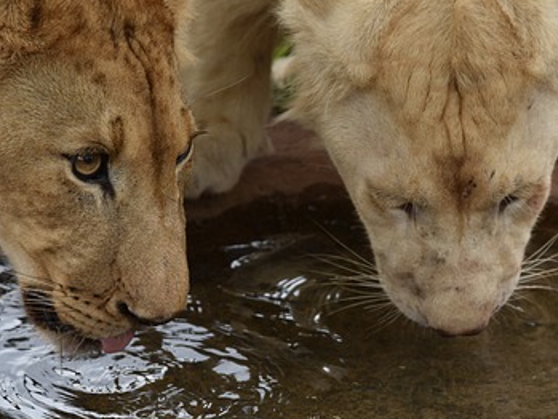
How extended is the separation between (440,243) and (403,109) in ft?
1.16

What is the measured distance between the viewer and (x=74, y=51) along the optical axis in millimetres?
3631

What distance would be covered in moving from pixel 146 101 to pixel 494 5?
85 centimetres

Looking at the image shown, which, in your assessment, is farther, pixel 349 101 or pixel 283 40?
pixel 283 40

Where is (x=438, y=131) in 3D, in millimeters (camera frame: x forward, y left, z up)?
(3804, -376, 182)

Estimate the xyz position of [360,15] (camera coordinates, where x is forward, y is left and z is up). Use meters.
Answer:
(3.85, -0.19, 0.46)

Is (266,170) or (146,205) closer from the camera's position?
(146,205)

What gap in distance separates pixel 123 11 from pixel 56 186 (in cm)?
43

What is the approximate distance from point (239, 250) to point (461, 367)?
0.94 meters

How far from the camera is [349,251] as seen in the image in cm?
486

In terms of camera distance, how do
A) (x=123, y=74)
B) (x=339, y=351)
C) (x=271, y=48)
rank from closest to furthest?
(x=123, y=74) → (x=339, y=351) → (x=271, y=48)

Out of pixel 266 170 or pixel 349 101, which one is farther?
pixel 266 170

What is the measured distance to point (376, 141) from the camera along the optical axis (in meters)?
3.96

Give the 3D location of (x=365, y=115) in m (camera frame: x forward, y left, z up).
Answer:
(3.98, -0.21, 0.23)

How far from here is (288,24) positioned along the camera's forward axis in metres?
4.08

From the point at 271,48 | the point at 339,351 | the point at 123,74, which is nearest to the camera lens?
the point at 123,74

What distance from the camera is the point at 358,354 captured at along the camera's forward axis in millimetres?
4322

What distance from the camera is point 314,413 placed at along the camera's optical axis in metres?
3.98

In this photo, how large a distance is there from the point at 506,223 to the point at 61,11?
3.93ft

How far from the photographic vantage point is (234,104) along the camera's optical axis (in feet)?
16.5

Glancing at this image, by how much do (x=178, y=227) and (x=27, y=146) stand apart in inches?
15.4

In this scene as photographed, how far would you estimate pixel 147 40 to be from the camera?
3727 mm

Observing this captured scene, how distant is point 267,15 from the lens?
191 inches
